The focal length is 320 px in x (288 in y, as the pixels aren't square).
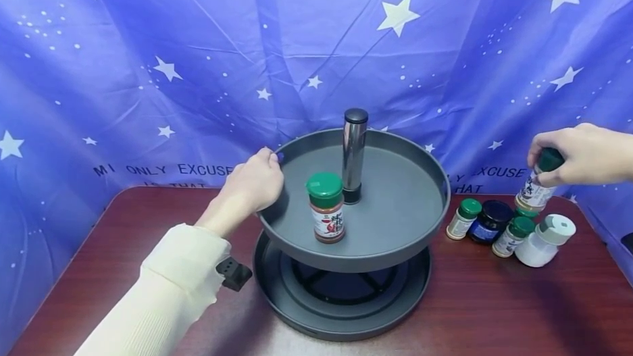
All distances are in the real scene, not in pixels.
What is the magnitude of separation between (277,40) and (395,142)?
0.22 m

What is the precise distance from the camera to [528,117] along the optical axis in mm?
509

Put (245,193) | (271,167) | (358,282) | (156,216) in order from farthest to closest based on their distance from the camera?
(156,216), (358,282), (271,167), (245,193)

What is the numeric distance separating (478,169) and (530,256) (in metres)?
0.21

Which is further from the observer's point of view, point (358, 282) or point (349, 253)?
point (358, 282)

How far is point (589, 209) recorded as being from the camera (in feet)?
2.00

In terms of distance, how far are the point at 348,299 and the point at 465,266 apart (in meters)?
0.23

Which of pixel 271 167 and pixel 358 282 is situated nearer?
pixel 271 167

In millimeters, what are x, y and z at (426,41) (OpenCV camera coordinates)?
(145, -200, 419)

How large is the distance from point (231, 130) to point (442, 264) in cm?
47.0

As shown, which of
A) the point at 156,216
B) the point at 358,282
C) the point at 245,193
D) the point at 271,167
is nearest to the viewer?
the point at 245,193

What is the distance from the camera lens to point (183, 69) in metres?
0.50

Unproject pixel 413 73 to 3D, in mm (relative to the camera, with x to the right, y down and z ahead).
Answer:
(140, -166, 455)

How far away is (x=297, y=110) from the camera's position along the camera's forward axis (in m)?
0.51

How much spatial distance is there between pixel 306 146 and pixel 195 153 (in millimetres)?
268

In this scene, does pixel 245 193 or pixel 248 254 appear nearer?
pixel 245 193

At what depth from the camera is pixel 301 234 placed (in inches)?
15.38

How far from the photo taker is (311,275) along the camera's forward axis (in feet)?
1.78

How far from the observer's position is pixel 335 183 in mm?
318

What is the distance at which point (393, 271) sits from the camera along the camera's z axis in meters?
0.54

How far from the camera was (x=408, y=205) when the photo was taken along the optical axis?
1.333 feet

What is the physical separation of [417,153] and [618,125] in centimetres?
41.7

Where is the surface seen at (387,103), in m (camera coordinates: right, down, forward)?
(0.110, -0.127, 0.492)
